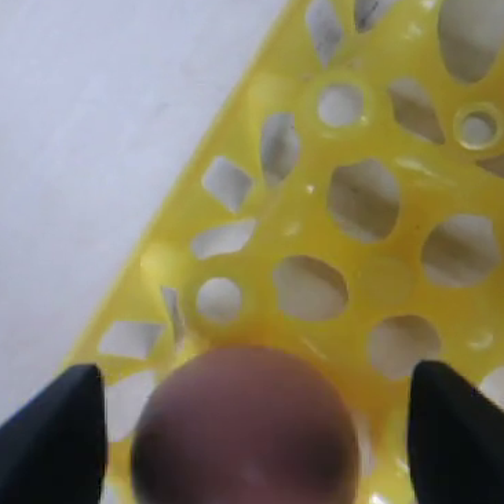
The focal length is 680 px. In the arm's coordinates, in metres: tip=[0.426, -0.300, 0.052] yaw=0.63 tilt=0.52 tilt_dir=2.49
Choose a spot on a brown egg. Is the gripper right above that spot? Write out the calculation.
Brown egg: pixel (245, 445)
Going straight down, the gripper lands at: (257, 415)
Offset right in the image: about -0.001 m
Offset up in the image: about -0.004 m
Image right, in the arm's axes = (cos(yaw), sin(yaw)) = (cos(0.63), sin(0.63)) = (0.808, 0.589)
Image up, in the arm's axes = (-sin(yaw), cos(yaw)) = (-0.589, 0.808)
Move = offset right * image right + offset up * image up = -0.001 * (0.808, 0.589) + (-0.004) * (-0.589, 0.808) = (0.002, -0.004) m
New position = tip + move = (0.426, -0.300) + (0.002, -0.004) = (0.428, -0.304) m
Distance to move = sqrt(0.002^2 + (-0.004)^2) = 0.004 m
Lined up (within 0.02 m)? 0.004 < 0.02, so yes
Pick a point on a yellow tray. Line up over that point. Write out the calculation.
Yellow tray: pixel (441, 170)
Going straight down, the gripper lands at: (257, 415)
Offset right in the image: about 0.035 m
Offset up in the image: about 0.048 m
Image right, in the arm's axes = (cos(yaw), sin(yaw)) = (cos(0.63), sin(0.63)) = (0.808, 0.589)
Image up, in the arm's axes = (-sin(yaw), cos(yaw)) = (-0.589, 0.808)
Move = offset right * image right + offset up * image up = 0.035 * (0.808, 0.589) + 0.048 * (-0.589, 0.808) = (0.000, 0.059) m
New position = tip + move = (0.426, -0.300) + (0.000, 0.059) = (0.426, -0.241) m
Distance to move = sqrt(0.000^2 + 0.059^2) = 0.059 m
Lined up to begin with (within 0.02 m)? 0.059 >= 0.02, so no
